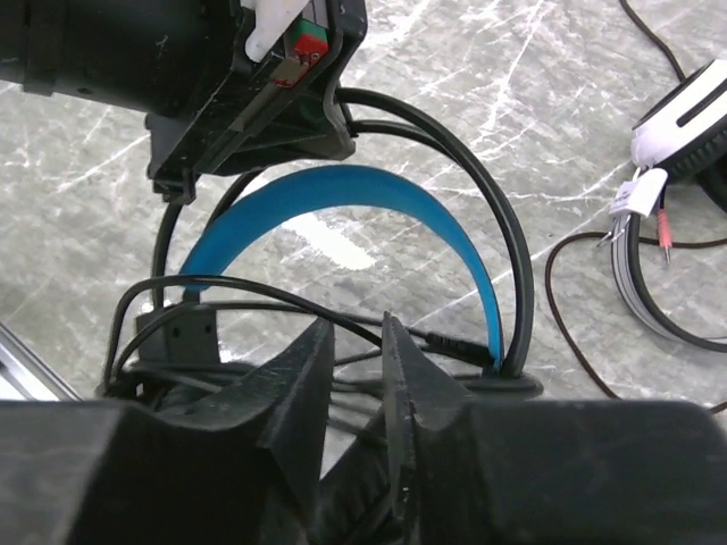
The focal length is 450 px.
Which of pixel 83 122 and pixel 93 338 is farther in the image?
pixel 83 122

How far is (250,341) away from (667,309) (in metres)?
0.346

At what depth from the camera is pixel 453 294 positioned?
375mm

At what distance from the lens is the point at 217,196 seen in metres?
0.409

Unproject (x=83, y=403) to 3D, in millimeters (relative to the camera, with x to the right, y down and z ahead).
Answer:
(-22, 10, 34)

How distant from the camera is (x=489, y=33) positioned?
42.6 centimetres

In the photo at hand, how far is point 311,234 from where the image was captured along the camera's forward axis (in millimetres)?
395

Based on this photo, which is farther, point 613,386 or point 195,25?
point 613,386

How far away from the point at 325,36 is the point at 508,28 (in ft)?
1.275

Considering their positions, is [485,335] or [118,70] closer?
[118,70]

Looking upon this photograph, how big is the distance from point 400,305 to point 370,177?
0.641 ft

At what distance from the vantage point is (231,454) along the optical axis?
0.164 feet

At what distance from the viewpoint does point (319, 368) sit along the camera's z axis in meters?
0.119

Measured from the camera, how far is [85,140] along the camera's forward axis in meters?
0.431

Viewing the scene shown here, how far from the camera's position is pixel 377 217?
394mm

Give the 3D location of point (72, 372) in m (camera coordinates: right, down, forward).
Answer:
(-0.261, 0.090, 0.384)

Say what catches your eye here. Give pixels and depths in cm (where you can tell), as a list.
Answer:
- white headphones (687, 108): 30.7 cm
- thin black cable (250, 307)
- blue headband (341, 187): 20.5 cm
- marble (568, 305): 36.7 cm

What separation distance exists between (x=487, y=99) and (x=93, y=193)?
381 mm
